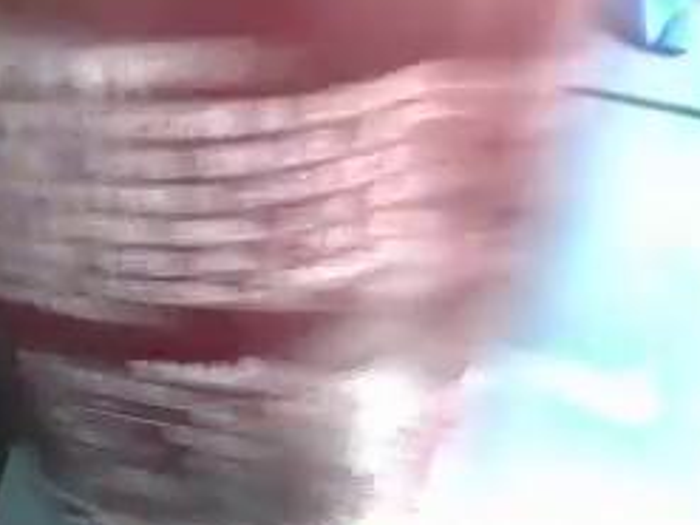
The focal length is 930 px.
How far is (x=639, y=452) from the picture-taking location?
245 millimetres

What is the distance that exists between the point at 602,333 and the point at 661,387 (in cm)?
2.3

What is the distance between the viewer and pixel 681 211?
0.303m

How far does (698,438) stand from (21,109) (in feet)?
0.753

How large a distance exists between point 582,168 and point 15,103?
0.278 metres

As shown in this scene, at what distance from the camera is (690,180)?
31.2 cm

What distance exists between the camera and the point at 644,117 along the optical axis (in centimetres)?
33.2

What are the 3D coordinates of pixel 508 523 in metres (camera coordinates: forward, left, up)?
(0.231, -0.040, -0.066)

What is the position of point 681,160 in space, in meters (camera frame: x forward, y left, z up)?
(0.318, -0.110, 0.033)

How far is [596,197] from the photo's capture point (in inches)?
12.06

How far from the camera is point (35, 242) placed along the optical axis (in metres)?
0.065

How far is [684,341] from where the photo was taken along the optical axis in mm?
269

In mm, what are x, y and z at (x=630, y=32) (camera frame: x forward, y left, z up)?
(354, -102, 83)

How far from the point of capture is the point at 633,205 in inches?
11.97

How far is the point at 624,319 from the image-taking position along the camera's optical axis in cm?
27.4
